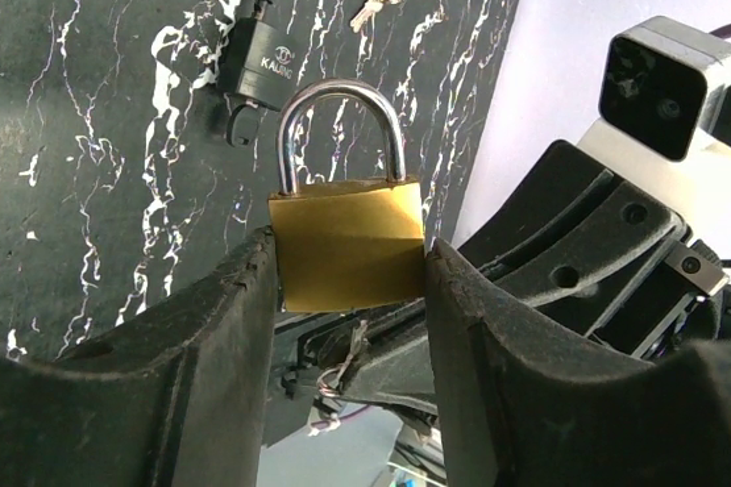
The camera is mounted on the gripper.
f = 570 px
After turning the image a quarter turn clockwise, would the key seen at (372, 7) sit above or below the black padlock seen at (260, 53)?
Below
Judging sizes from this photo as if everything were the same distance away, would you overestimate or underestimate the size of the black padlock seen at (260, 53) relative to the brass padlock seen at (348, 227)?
Underestimate
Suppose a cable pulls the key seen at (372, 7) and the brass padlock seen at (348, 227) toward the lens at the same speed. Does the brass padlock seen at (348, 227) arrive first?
Yes
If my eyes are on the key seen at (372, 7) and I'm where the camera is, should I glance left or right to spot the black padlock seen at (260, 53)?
Left
